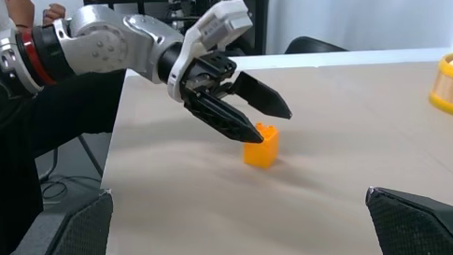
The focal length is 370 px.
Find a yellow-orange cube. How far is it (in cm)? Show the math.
Location: (259, 155)
Edge pixels: (256, 167), (265, 126)
Size in the image = sqrt((265 - 256)**2 + (167 - 126)**2) = 42 px
Real size ~ 4.5 cm
Depth = focal length * real size / size in the image = 370 * 4.5 / 42 = 39.6 cm
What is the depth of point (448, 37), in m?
0.816
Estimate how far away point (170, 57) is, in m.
0.376
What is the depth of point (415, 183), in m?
0.379
